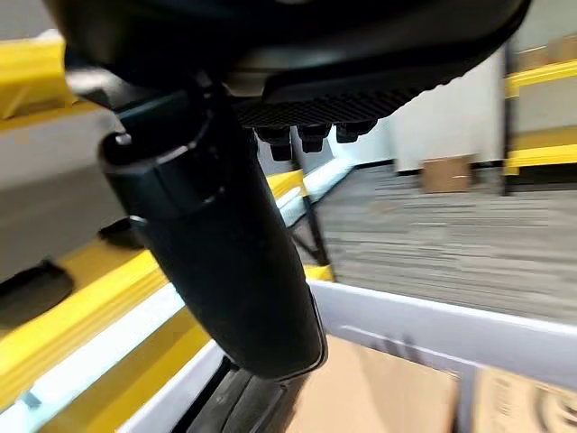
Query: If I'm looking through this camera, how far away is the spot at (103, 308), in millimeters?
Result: About 470mm
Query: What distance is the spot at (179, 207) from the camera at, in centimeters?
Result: About 5.5cm
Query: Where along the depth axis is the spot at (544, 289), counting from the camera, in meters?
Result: About 0.918m
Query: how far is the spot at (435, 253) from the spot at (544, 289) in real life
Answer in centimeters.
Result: About 39.3cm
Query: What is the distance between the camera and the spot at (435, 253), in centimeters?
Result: About 124.7cm
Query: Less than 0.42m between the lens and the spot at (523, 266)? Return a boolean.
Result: False
